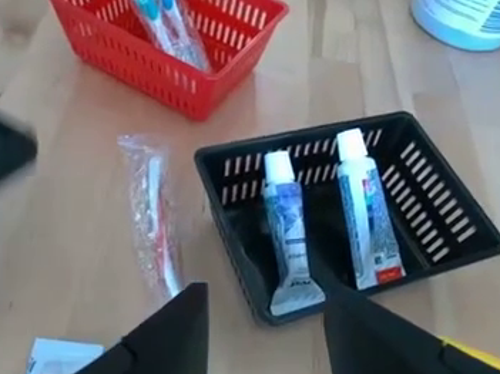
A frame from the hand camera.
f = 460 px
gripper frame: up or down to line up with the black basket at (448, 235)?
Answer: down
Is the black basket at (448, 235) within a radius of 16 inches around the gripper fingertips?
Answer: yes
